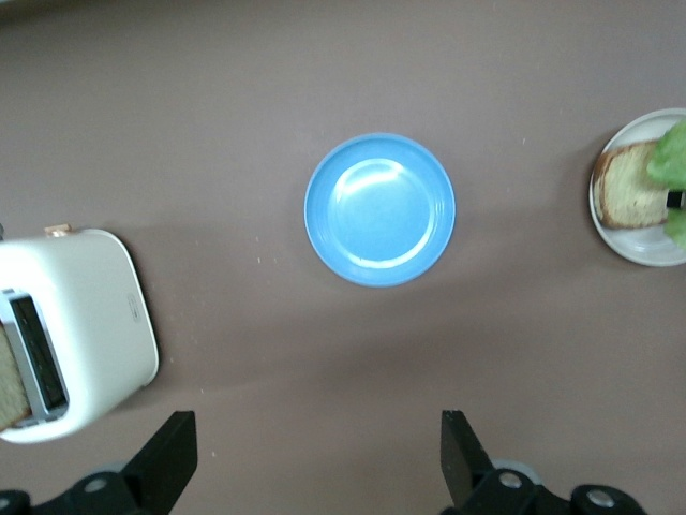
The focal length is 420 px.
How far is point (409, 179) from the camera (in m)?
0.553
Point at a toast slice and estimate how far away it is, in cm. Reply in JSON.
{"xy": [629, 201], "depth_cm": 52.6}
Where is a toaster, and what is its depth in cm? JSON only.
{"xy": [75, 319], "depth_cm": 44.6}
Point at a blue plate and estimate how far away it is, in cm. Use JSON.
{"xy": [379, 199], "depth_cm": 55.9}
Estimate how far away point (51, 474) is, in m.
0.631
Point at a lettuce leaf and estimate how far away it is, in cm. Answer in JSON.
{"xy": [668, 161], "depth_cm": 48.7}
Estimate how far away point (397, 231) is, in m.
0.564
